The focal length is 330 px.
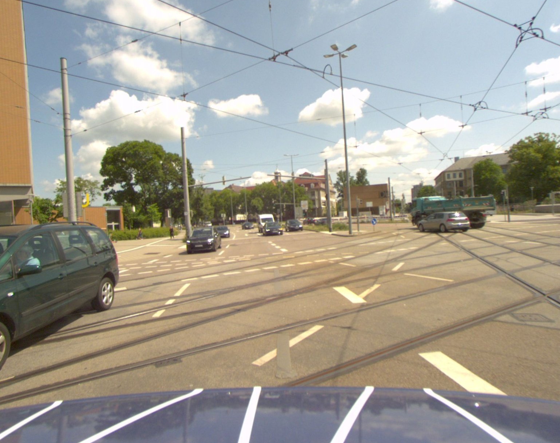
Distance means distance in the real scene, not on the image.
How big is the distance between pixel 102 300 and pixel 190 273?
5323mm

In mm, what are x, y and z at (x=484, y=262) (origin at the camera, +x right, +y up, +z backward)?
(6752, -1364, -11582)

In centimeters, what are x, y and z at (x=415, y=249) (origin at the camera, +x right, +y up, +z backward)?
(649, -137, -1656)

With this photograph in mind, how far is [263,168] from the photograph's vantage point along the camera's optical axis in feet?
93.5

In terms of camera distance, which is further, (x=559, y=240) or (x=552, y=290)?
(x=559, y=240)

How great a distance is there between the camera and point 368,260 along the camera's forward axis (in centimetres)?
1327

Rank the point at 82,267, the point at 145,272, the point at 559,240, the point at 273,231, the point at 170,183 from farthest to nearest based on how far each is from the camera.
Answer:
the point at 170,183 → the point at 273,231 → the point at 559,240 → the point at 145,272 → the point at 82,267

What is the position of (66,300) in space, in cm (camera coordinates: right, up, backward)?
(-336, -124, -499)

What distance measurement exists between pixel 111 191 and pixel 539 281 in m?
75.6

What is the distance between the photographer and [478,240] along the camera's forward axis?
2000cm

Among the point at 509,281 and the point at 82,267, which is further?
the point at 509,281

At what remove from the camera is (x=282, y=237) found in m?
35.8

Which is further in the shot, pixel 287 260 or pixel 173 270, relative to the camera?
pixel 287 260

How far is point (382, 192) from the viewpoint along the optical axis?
2805 inches

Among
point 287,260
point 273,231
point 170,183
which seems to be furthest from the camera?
point 170,183

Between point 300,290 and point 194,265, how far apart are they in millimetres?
7424

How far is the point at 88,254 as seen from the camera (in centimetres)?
591

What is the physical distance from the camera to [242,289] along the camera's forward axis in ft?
27.4

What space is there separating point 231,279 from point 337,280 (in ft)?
10.2

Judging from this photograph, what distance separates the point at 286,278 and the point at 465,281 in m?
4.63

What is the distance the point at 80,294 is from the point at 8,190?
4464 centimetres

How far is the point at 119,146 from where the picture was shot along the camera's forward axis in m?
67.2

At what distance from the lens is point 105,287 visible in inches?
247
